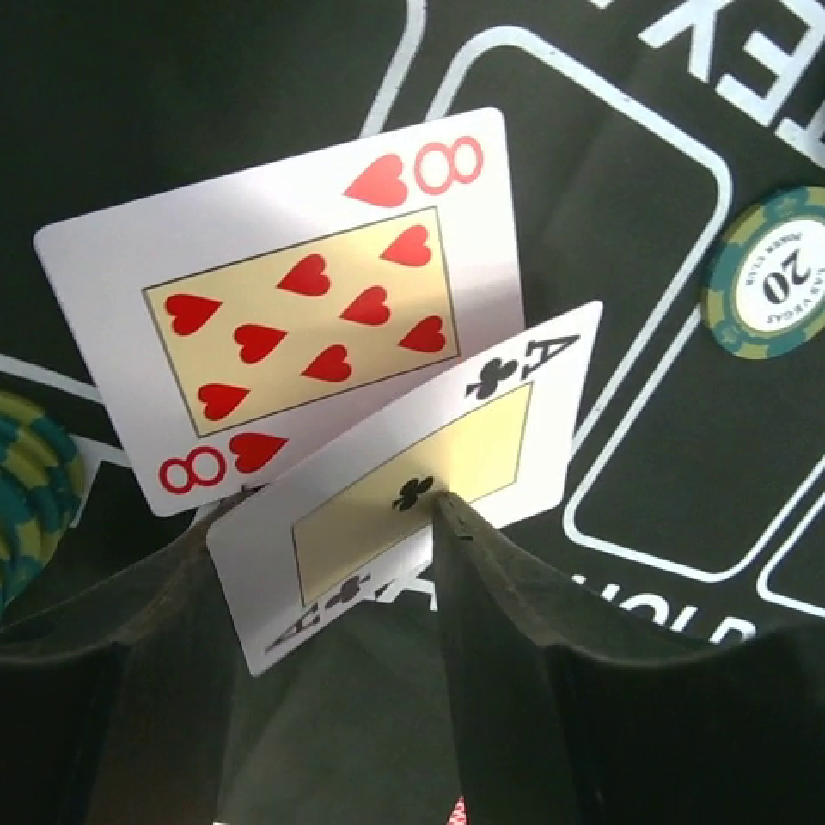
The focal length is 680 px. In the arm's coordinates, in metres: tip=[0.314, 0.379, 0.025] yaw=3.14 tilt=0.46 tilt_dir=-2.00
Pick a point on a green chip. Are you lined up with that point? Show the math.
Green chip: at (784, 267)
Going straight down, the gripper lands at: (341, 508)
Gap right in the image: about 0.104 m
Gap up in the image: about 0.048 m
Image right, in the arm's axes = (cos(yaw), sin(yaw)) = (cos(3.14), sin(3.14)) = (-1.000, 0.002)
Image up, in the arm's axes = (-sin(yaw), cos(yaw)) = (-0.002, -1.000)
Move = gap right * image right + gap up * image up = 0.104 * (-1.000, 0.002) + 0.048 * (-0.002, -1.000) = (-0.104, -0.048) m
Target = tip + move = (0.314, 0.379) + (-0.104, -0.048) = (0.210, 0.331) m
Length of the move = sqrt((-0.104)^2 + (-0.048)^2) = 0.115 m
Lined up (within 0.02 m)? 0.115 >= 0.02, so no
